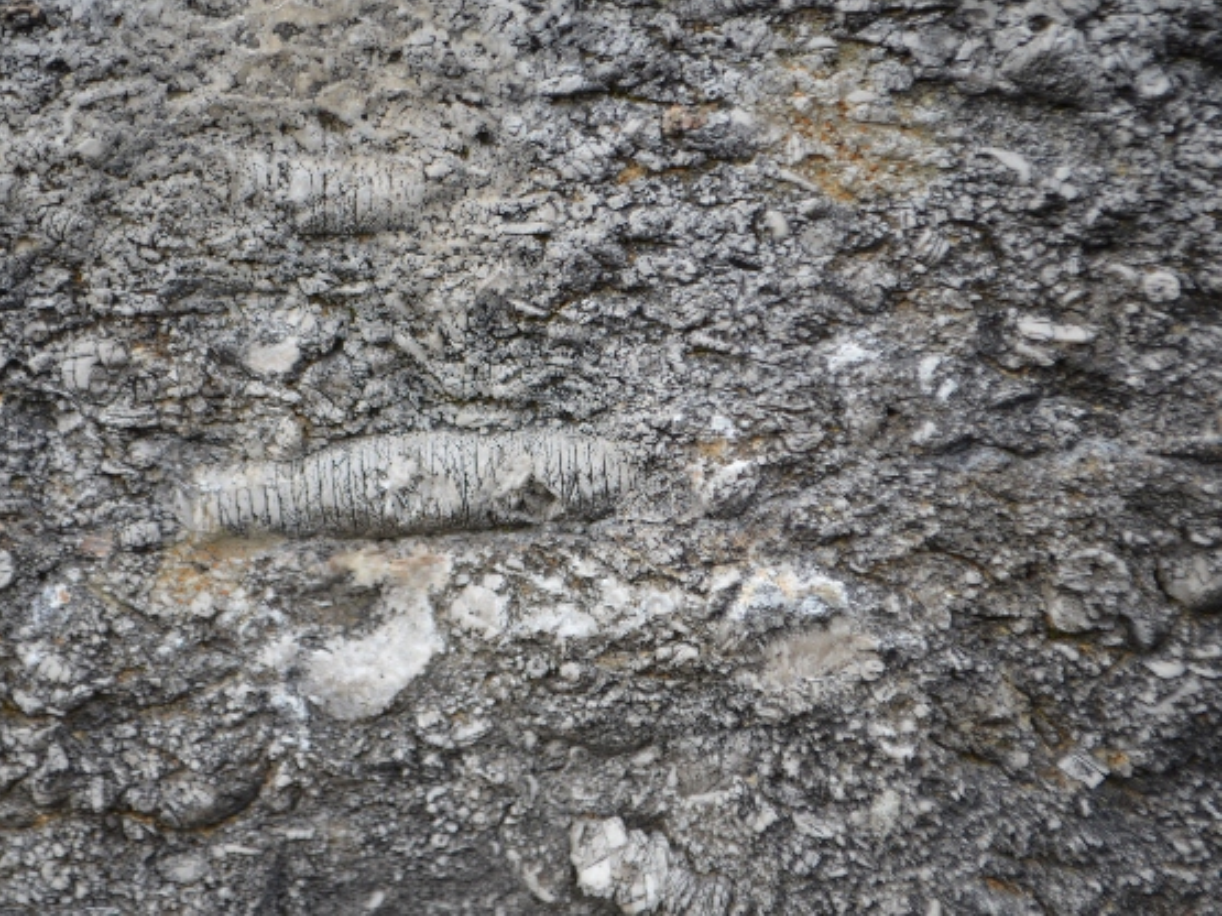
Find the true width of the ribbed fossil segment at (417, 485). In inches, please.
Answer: ~0.6 inches
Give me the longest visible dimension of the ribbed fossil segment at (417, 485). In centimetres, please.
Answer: ~7.5 centimetres
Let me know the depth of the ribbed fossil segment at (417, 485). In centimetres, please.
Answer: ~20.3 centimetres
